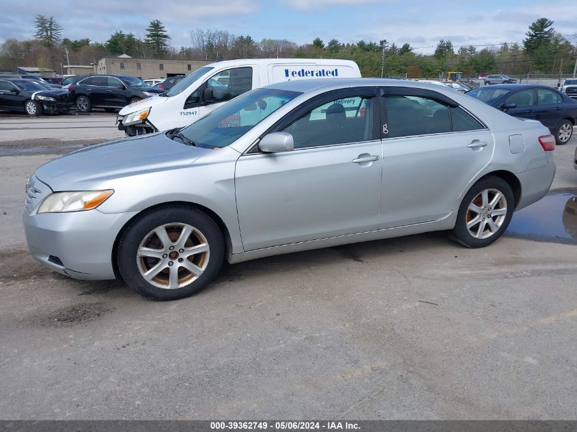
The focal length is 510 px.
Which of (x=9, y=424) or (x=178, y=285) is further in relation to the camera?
(x=178, y=285)

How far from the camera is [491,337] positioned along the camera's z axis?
3.52 meters

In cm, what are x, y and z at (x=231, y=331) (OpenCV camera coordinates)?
(-40, 81, 358)

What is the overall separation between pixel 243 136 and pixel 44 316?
2043 mm

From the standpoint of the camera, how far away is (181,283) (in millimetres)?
4023

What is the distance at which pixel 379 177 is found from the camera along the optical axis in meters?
4.51

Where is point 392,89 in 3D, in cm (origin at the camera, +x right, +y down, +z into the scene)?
(97, -118, 478)

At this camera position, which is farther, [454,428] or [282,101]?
[282,101]

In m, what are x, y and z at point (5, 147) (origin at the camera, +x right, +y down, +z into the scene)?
(-6.65, -1.61, 12.04)

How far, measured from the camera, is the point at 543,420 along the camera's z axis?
2701 mm

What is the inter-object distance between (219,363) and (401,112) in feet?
9.43

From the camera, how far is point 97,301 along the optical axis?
402 centimetres

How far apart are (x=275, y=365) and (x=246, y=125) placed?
6.99 ft

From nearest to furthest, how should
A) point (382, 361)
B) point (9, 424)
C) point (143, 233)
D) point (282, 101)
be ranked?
point (9, 424) < point (382, 361) < point (143, 233) < point (282, 101)

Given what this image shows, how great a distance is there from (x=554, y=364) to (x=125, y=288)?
3230mm

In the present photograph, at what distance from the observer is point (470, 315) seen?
3834mm

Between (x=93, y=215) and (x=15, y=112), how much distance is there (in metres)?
21.1

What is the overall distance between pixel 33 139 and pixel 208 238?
11.4 metres

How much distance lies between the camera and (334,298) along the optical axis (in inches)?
162

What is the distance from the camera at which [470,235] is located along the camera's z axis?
5.17 metres

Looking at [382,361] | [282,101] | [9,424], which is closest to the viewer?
[9,424]

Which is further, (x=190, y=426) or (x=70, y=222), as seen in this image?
(x=70, y=222)

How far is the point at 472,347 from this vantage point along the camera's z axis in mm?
3387
